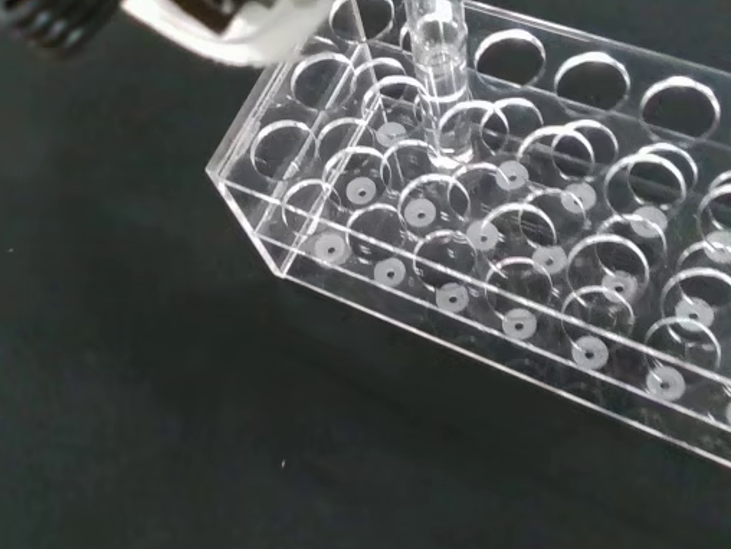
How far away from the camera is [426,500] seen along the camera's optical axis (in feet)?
0.898

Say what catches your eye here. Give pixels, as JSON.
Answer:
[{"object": "clear plastic rack", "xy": [525, 287]}, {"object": "clear test tube", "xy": [433, 58]}]

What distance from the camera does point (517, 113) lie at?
0.312 meters

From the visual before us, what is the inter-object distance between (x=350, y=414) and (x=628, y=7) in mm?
182

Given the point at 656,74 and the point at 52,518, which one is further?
the point at 52,518

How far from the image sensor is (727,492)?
0.855 feet

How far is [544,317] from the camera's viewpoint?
0.946 ft

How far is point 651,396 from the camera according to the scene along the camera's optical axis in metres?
0.274

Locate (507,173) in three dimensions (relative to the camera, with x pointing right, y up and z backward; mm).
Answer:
(49, 35, -310)

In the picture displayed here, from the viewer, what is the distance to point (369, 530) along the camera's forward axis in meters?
0.273

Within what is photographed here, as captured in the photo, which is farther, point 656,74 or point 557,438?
point 557,438

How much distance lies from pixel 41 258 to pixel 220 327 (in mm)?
80

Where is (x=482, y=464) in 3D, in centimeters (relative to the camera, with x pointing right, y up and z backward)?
(3.7, -6.0, -27.5)

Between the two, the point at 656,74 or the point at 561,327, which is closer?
the point at 656,74

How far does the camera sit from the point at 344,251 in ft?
1.020

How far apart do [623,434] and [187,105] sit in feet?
0.672

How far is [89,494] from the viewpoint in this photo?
0.961 feet
